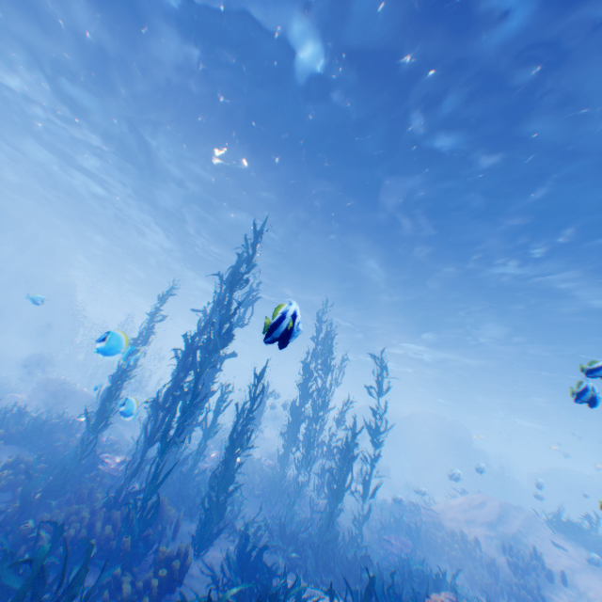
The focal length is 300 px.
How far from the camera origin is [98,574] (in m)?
5.84

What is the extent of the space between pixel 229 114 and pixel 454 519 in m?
19.7

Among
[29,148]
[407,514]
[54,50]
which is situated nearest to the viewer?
[54,50]

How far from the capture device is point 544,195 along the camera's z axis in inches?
387

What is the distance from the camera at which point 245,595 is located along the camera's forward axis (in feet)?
18.2

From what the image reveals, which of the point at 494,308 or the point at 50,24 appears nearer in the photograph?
the point at 50,24

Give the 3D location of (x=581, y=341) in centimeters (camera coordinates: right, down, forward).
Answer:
(1593, 232, 1708)

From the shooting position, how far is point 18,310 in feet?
91.5

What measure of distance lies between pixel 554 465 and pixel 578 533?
2773 inches

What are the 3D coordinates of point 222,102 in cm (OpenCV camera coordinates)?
(-271, -686, 1038)

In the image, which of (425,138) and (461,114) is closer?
(461,114)

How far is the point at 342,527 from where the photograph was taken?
12125 mm

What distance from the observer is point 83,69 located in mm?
10914

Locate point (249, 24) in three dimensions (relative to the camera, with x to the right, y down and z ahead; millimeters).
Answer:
(-1369, -7373, 8039)

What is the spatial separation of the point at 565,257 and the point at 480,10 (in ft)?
31.7

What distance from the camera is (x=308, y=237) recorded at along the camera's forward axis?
52.9 ft

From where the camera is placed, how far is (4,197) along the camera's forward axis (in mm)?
24094

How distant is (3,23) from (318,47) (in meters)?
11.2

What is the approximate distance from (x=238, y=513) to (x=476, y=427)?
184ft

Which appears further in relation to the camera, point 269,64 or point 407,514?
point 407,514

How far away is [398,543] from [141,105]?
772 inches

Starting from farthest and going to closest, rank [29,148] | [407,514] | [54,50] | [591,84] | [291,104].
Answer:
[29,148] → [407,514] → [54,50] → [291,104] → [591,84]

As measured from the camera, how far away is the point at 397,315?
844 inches
